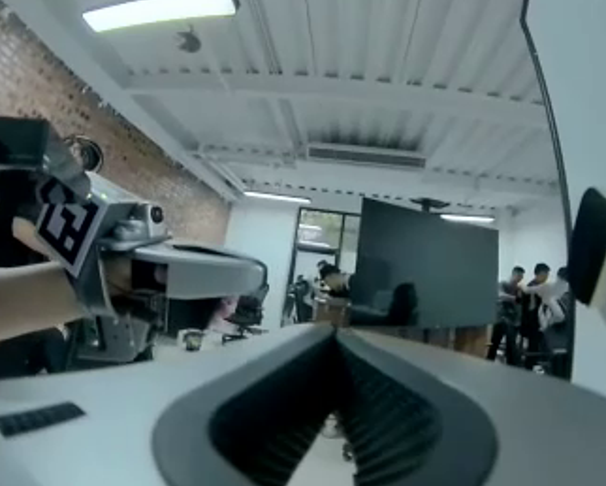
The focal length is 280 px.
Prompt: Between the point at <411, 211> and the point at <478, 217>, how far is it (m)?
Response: 3.06 m

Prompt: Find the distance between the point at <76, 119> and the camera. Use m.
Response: 2.13 m

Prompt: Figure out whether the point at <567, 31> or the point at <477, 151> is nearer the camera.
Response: the point at <567, 31>

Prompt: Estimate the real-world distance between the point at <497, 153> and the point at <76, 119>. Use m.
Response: 4.63 m

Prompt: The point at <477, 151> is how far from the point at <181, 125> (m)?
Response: 3.98 m

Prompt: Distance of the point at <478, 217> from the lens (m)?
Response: 3.89 m

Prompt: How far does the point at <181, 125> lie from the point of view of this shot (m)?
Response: 3.62 m

